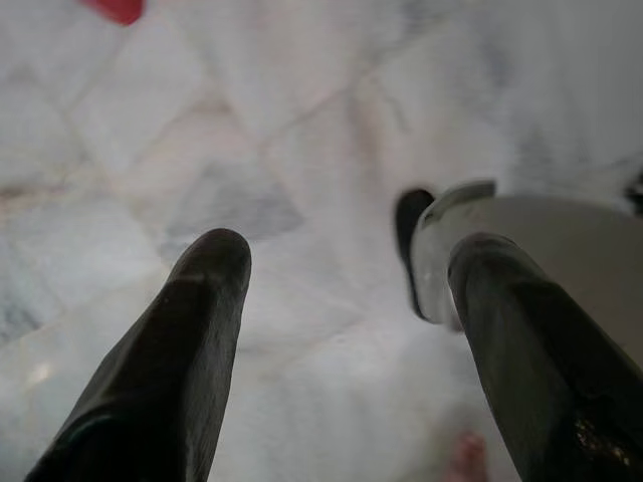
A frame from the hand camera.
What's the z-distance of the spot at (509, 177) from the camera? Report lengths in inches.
about 22.1 in
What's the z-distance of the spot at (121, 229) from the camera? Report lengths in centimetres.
about 69.9 cm
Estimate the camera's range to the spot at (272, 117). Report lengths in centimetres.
about 61.4 cm
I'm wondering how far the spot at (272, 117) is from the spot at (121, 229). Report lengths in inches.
about 13.2 in
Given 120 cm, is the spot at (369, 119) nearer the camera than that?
yes
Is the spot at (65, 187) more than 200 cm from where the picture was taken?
no
